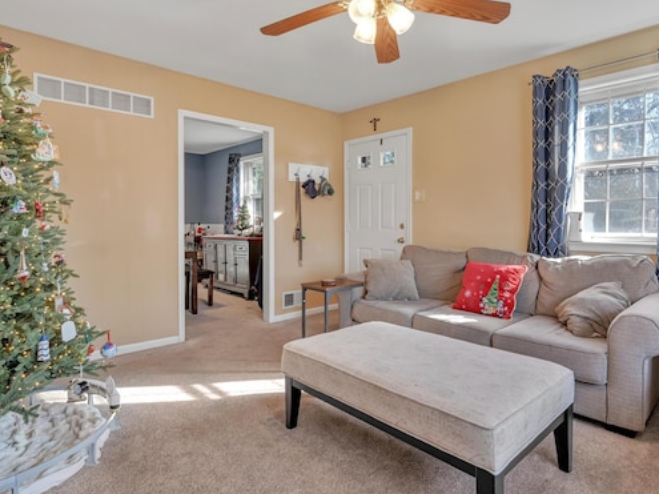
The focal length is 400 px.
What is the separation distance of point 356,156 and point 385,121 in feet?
1.92

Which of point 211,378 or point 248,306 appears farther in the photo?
point 248,306

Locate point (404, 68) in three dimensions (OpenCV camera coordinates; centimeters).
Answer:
(68, -164, 355)

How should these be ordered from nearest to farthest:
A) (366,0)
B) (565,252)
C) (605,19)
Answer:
(366,0)
(605,19)
(565,252)

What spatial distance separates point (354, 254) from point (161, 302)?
236cm

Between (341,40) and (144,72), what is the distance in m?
1.79

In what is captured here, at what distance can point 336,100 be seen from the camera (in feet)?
14.8

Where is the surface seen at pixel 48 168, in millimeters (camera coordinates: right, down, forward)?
(-1487, -419, 2054)

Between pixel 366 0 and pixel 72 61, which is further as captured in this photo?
pixel 72 61

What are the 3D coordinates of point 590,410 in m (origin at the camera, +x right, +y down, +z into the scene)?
(1.46, 0.91, 2.28)

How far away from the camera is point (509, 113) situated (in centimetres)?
354

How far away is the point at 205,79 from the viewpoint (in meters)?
3.80

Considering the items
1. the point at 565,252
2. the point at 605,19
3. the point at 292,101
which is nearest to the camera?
the point at 605,19

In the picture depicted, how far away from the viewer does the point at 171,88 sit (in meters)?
3.59

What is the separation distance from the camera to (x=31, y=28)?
9.04 ft

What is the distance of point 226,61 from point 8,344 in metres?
2.63

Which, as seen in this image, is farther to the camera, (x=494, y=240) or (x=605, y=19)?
(x=494, y=240)

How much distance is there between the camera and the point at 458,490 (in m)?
1.74

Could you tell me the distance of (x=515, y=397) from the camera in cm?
154

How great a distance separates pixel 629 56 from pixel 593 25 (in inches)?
15.4

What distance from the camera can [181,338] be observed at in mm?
3767

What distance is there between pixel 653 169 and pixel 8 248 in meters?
4.07

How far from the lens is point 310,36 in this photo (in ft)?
9.45
